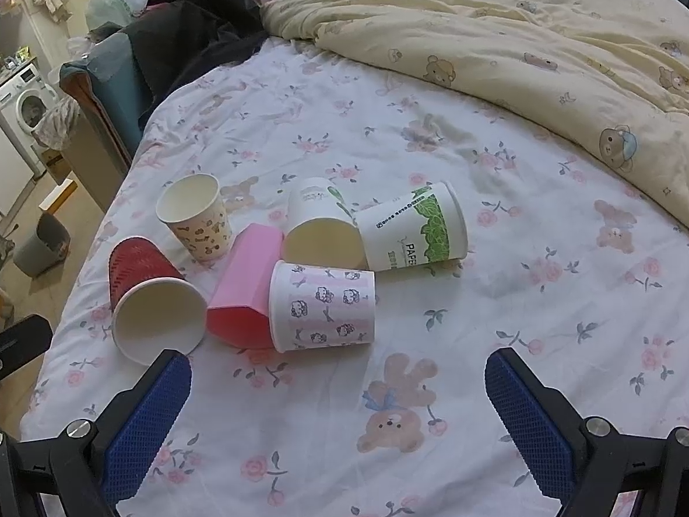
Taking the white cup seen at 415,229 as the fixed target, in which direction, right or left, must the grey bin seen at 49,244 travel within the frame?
Right.

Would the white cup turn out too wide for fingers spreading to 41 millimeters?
Yes.

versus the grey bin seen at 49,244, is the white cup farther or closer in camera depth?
Closer.

